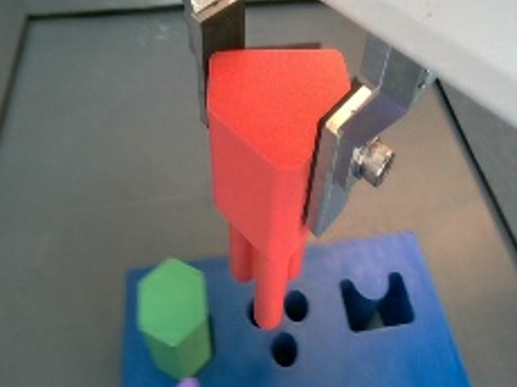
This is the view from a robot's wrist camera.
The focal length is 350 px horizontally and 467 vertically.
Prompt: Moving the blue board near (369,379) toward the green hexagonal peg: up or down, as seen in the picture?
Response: Up.

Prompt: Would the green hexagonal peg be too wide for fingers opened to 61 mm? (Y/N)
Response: N.

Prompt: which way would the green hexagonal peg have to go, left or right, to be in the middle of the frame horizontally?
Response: Right.

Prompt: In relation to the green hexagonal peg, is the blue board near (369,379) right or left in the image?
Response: Right.

